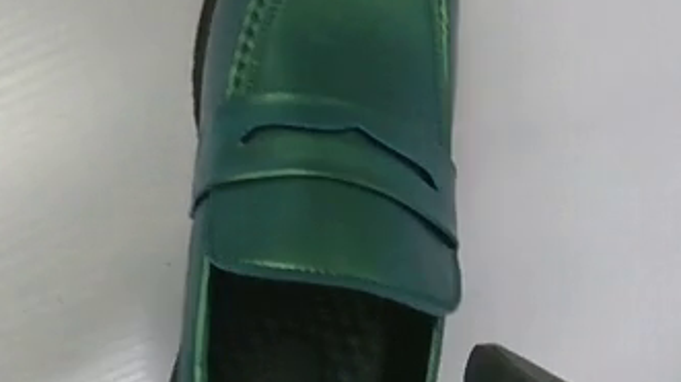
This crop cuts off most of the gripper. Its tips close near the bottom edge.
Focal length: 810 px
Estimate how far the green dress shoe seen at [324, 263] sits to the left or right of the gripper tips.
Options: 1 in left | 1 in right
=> 1 in right
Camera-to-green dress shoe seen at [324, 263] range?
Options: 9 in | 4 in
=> 9 in
